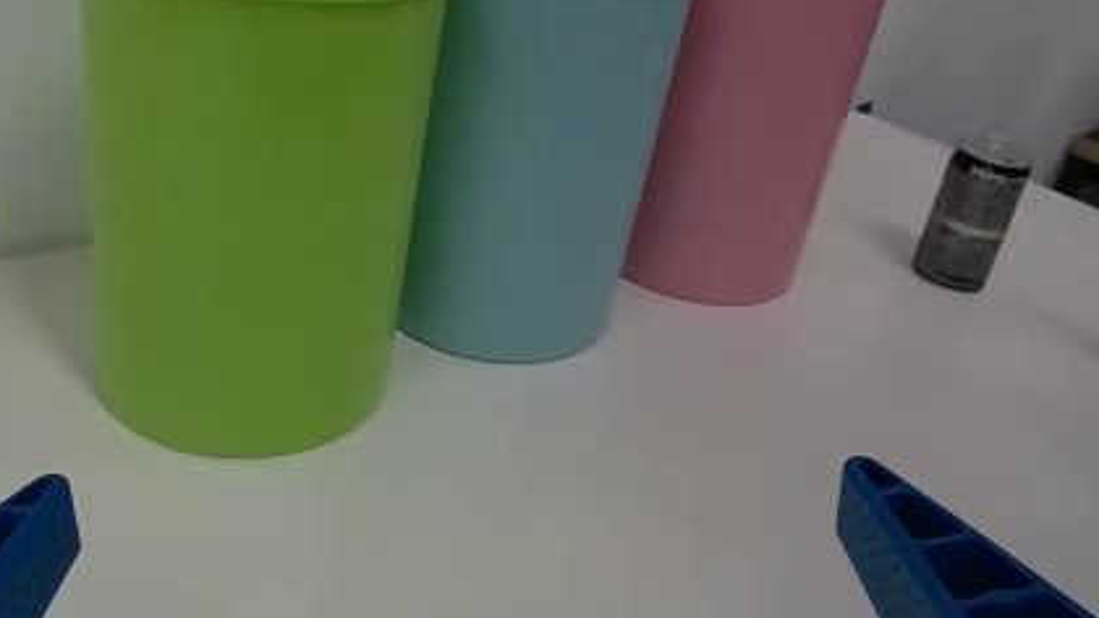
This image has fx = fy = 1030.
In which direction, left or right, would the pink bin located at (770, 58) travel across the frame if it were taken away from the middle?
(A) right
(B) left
A
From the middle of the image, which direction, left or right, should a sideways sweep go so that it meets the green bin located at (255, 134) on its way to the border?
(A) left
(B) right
A
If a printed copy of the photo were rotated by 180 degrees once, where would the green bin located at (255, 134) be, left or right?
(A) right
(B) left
A
